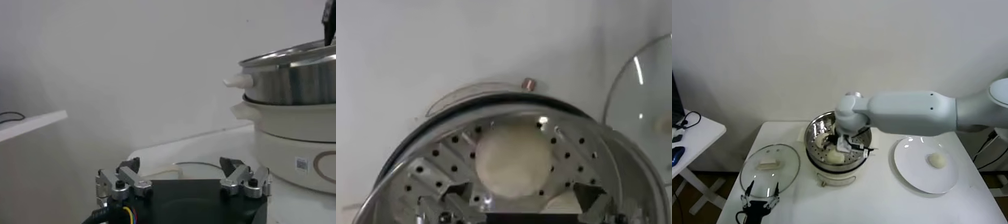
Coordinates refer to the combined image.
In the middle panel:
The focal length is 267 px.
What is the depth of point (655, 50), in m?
0.443
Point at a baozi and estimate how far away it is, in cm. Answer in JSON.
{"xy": [510, 168], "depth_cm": 24.1}
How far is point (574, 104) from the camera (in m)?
0.438
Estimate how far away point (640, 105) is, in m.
0.466
